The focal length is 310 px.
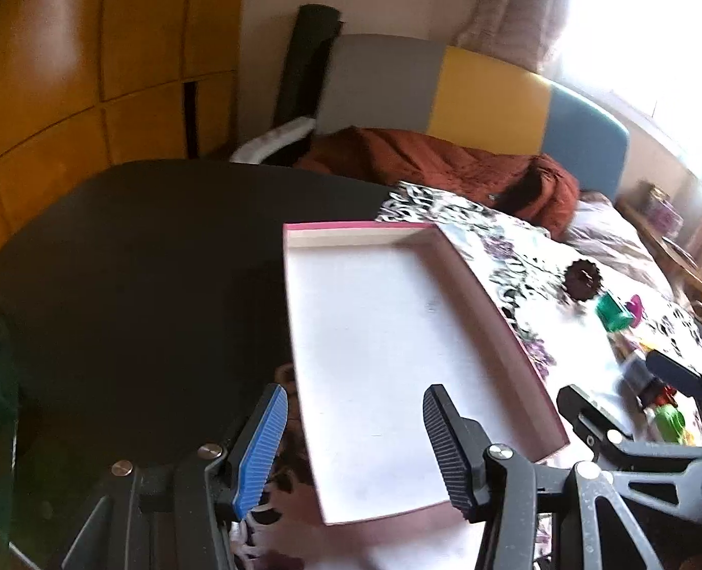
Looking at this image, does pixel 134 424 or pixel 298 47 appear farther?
pixel 298 47

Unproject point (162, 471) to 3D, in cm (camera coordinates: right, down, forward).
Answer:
(-5.3, 5.1, 6.4)

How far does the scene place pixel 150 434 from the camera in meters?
0.178

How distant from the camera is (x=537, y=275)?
39.0cm

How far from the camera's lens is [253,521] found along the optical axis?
0.482 ft

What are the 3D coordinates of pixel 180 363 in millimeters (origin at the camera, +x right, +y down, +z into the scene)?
(-143, 63, 229)

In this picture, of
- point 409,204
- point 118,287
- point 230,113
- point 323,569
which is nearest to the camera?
point 323,569

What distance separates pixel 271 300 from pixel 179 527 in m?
0.258

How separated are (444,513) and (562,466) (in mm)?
113

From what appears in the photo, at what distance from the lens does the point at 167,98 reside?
2.639 ft

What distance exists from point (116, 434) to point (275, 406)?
186 mm

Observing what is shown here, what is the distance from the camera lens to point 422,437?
0.202m

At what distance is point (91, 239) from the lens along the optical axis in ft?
1.143

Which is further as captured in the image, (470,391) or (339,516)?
(470,391)

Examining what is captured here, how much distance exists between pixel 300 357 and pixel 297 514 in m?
0.124

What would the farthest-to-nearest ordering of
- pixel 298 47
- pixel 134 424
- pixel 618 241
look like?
pixel 298 47 → pixel 618 241 → pixel 134 424

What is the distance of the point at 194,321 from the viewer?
26.4 cm

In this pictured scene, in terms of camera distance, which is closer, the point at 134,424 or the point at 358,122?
the point at 134,424

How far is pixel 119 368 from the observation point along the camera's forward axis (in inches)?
8.40

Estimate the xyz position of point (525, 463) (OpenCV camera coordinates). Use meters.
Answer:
(0.045, 0.045, 0.063)

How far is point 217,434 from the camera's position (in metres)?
0.190

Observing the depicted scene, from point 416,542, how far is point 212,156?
140.8cm

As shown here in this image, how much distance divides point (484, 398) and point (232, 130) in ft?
4.867
